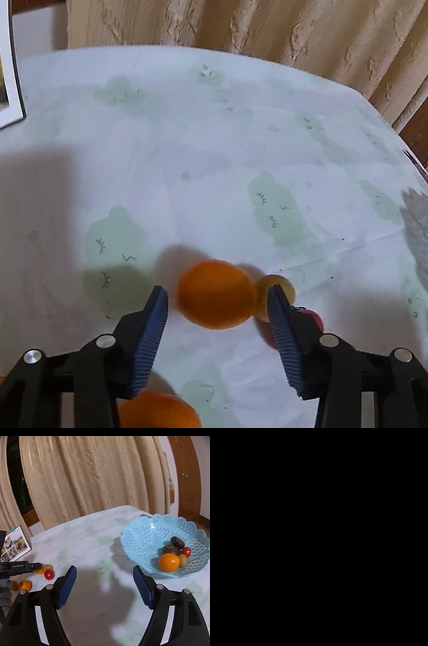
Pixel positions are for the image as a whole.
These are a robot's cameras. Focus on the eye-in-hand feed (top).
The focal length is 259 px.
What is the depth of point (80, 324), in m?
0.120
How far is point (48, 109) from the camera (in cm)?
19.8
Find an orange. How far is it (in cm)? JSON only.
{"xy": [216, 295], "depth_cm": 12.1}
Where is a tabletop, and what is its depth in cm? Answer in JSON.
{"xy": [178, 137], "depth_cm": 21.6}
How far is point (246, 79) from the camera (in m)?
0.312
